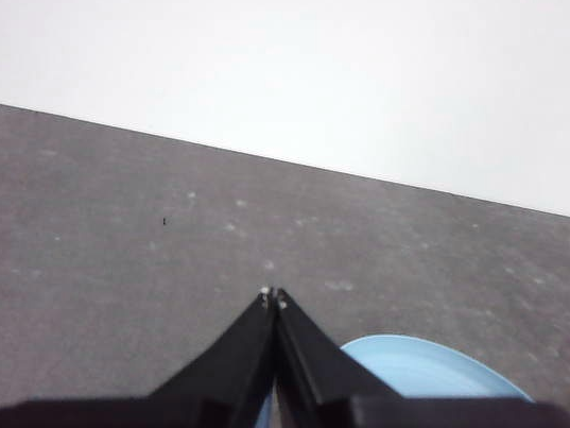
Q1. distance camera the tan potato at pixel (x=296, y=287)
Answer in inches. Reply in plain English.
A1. No tan potato in view, so I can't say.

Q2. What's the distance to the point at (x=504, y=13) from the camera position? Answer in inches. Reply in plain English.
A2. The camera is 29.7in from the point at (x=504, y=13).

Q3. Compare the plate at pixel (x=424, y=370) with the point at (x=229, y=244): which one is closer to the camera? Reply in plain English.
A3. The plate at pixel (x=424, y=370) is nearer.

